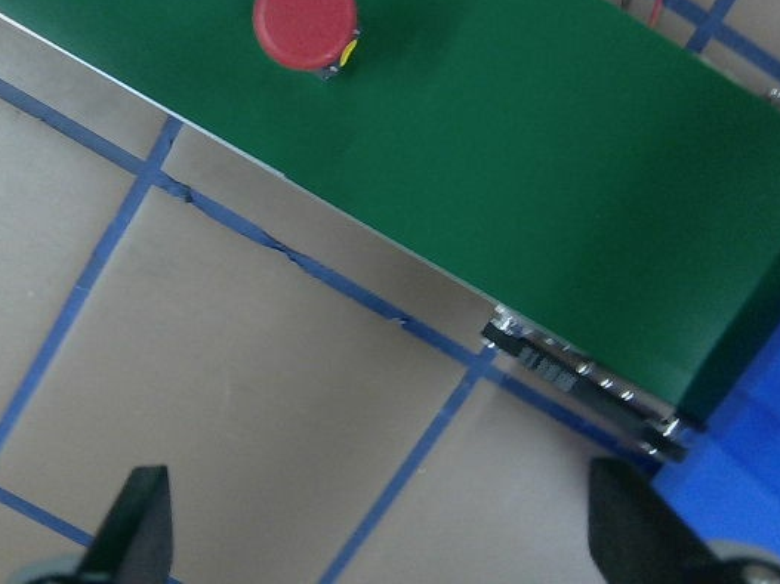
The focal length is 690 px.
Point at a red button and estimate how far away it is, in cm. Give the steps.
Location: (307, 8)
Edge pixels: (253, 17), (355, 17)
Size in pixels = 355 - 253 = 102 px
Physical size ≈ 3.9 cm
Distance = focal length × physical size / size in pixels = 690 × 3.9 / 102 = 26.4 cm
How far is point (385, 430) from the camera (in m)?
0.444
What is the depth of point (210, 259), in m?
0.422
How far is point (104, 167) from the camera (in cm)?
41.2
